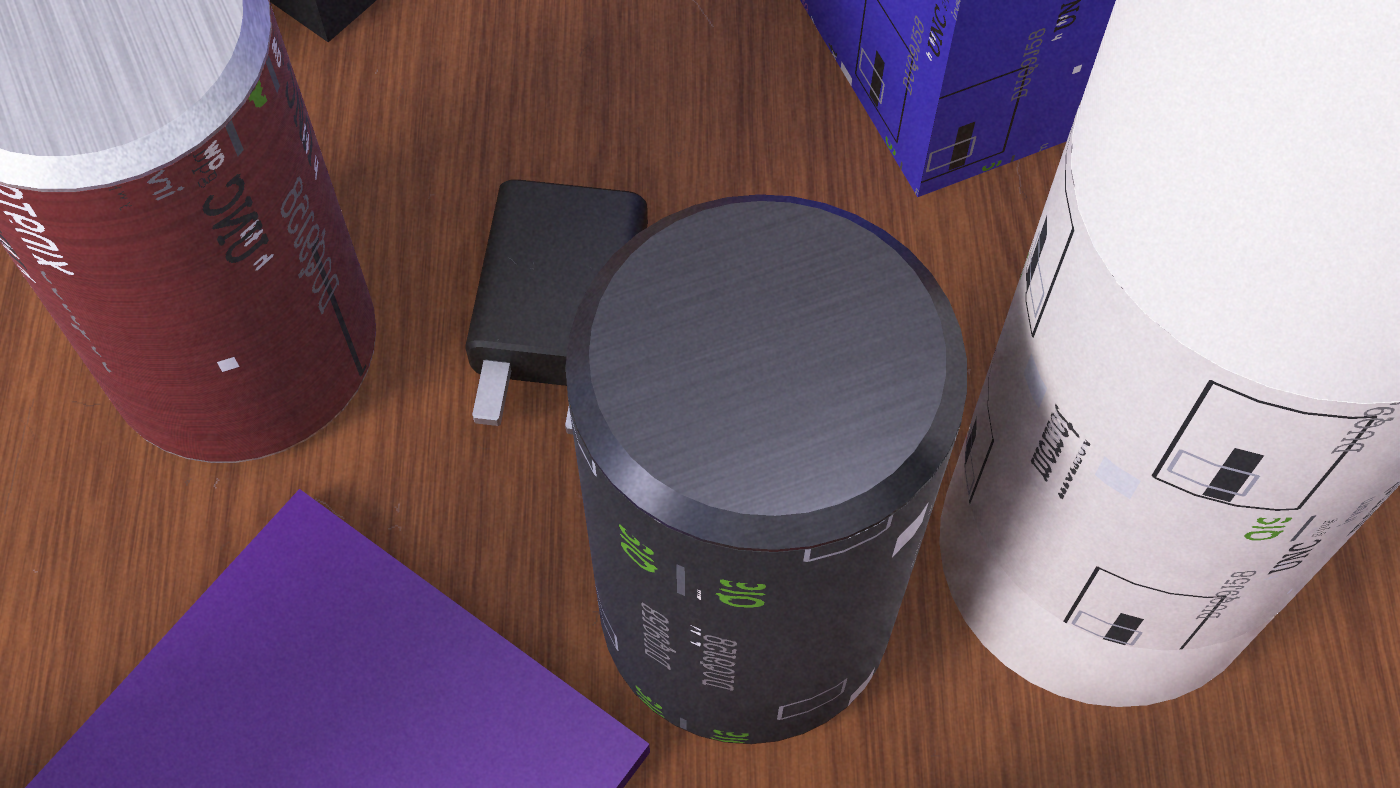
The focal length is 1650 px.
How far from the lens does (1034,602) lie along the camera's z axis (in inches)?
13.20

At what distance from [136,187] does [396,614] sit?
0.120 meters

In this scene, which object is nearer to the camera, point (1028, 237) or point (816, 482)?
point (816, 482)

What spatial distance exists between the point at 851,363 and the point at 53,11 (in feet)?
0.521

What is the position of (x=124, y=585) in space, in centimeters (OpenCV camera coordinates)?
(-13.2, 4.4, 37.8)

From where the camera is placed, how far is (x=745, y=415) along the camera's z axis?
0.860 feet

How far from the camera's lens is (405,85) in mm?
443

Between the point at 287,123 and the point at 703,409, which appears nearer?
the point at 703,409

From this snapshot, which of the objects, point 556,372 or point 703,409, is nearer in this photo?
point 703,409

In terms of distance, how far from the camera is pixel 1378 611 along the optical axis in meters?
0.376

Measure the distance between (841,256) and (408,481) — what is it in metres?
0.153

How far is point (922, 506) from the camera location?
272mm

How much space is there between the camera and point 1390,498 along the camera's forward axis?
38.9 cm

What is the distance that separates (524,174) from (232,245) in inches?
4.88

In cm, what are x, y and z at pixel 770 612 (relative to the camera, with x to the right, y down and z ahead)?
(1.2, 3.7, 28.2)

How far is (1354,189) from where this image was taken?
19.7 centimetres

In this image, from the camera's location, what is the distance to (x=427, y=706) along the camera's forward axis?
1.175 ft
